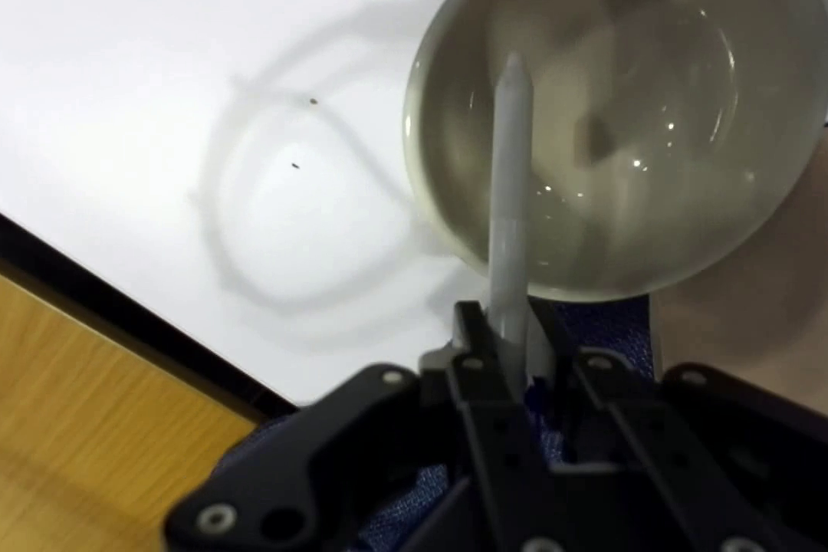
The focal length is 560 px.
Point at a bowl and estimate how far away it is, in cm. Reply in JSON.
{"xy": [682, 83], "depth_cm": 20.3}
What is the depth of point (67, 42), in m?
0.23
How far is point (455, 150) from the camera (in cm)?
20.4
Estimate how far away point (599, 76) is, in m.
0.21
